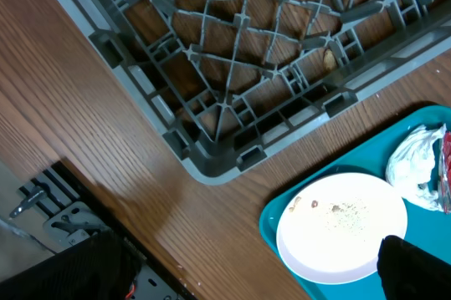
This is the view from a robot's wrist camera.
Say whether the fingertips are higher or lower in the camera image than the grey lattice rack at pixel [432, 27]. lower
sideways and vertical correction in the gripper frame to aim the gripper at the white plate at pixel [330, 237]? right 11.9 cm / down 22.1 cm
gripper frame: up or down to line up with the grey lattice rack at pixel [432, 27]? up
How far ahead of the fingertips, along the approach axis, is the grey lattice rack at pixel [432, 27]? 22.2 cm
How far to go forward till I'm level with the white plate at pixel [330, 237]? 23.3 cm
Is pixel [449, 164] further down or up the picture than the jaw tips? up
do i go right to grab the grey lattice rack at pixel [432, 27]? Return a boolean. true
